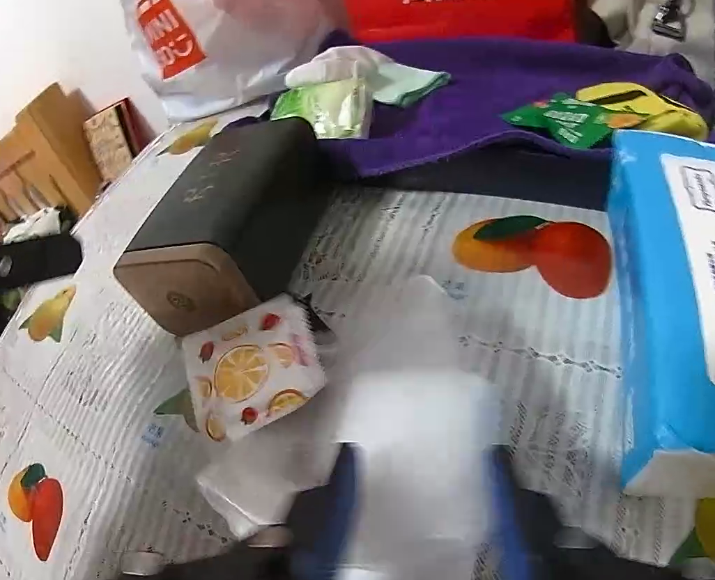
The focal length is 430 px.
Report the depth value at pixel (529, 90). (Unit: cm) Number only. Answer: 31.3
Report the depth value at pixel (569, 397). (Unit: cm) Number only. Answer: 15.4
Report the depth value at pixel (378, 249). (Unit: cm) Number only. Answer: 23.8
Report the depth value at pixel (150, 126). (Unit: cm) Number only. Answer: 76.6
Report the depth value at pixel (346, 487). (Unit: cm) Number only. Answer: 9.3
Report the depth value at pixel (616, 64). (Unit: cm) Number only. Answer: 29.3
